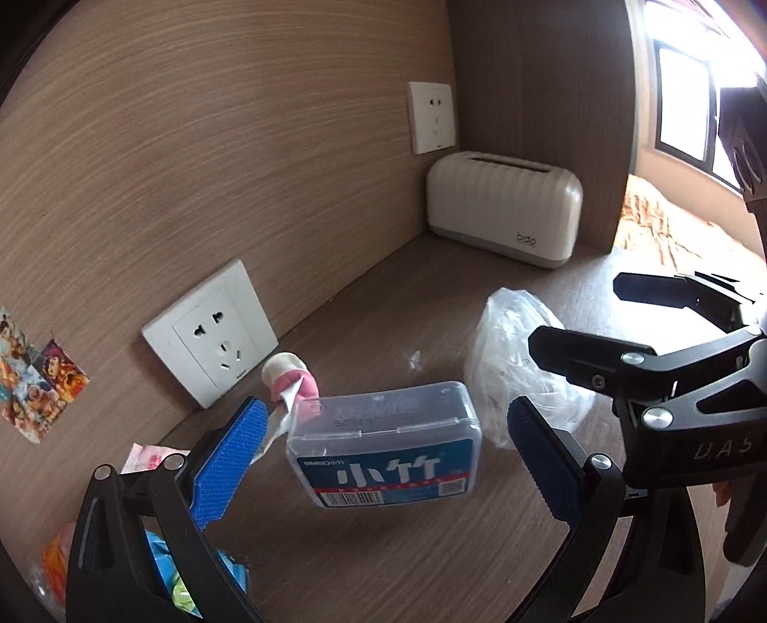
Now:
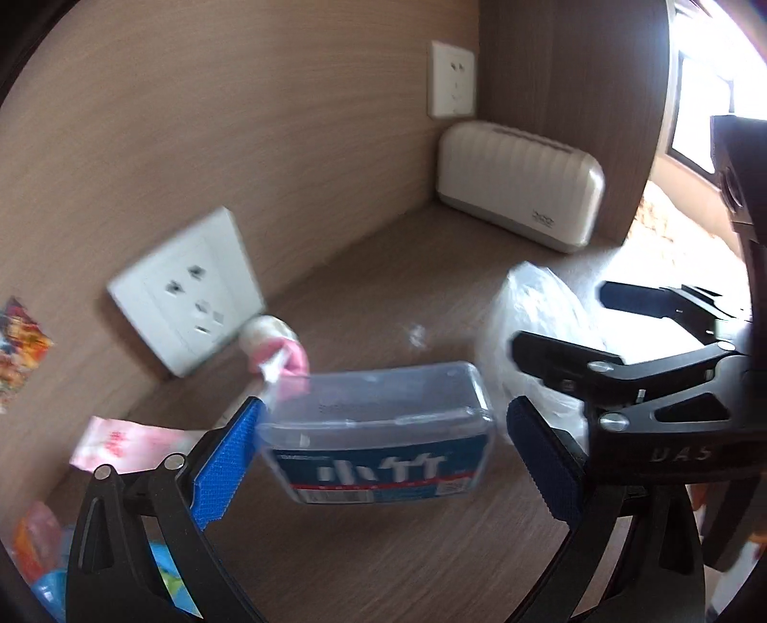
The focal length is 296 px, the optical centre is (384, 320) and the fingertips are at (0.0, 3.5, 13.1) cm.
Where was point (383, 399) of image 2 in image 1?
[387, 414]
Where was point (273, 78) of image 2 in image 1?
[268, 138]
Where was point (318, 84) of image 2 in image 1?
[309, 139]
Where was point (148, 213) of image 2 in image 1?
[172, 266]
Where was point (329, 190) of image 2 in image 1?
[328, 234]
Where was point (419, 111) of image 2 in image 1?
[404, 150]
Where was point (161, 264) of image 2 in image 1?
[186, 311]
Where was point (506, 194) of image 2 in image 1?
[490, 220]
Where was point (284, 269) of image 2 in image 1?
[295, 310]
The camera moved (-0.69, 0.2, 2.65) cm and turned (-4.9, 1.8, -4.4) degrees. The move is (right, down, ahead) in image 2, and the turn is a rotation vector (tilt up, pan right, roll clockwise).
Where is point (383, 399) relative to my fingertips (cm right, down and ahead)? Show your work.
Match in image 1: (387, 414)
Lens distortion: too large to triangulate
Depth by eye ≈ 9.8 cm
Right of the camera = (x − centre x) × depth ÷ focal length = (383 − 384) × 9.8 ÷ 296 = 0.0 cm
Down from the camera = (y − centre y) × depth ÷ focal length = (399 − 320) × 9.8 ÷ 296 = 2.6 cm
From the fingertips = (right, down, depth) − fingertips = (0.0, 2.6, 9.8) − (0.0, 3.5, 13.1) = (0.0, -0.9, -3.3) cm
Between the fingers? maybe
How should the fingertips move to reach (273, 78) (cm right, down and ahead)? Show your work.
Match in image 1: (268, 138)
Lens distortion: too large to triangulate
Depth by eye ≈ 12.1 cm
Right of the camera ≈ -6.5 cm
Down from the camera ≈ -14.3 cm
From the fingertips = (right, down, depth) − fingertips = (-6.5, -14.3, 12.1) − (0.0, 3.5, 13.1) = (-6.5, -17.8, -1.0) cm
Between the fingers? no
